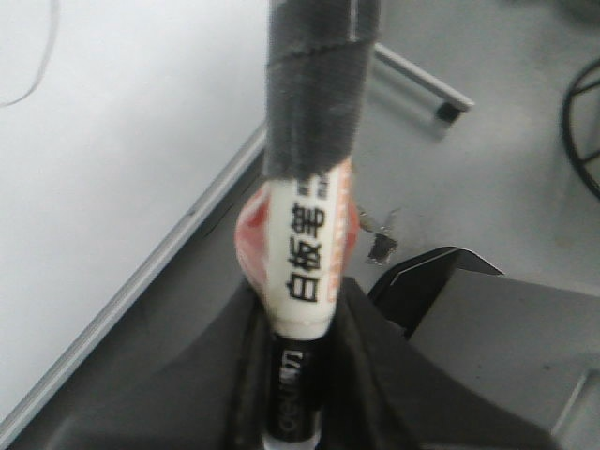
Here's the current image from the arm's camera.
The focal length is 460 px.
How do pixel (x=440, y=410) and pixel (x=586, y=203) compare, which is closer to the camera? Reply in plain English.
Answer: Looks like pixel (x=440, y=410).
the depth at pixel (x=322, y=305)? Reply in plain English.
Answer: I'd estimate 9.6 centimeters.
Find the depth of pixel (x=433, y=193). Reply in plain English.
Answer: Around 118.8 centimeters.
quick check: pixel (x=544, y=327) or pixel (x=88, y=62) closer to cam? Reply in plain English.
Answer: That's pixel (x=88, y=62).
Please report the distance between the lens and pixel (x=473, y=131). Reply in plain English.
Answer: 125.0 centimeters from the camera.
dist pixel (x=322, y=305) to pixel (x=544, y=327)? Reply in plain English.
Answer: I get 53.9 centimeters.
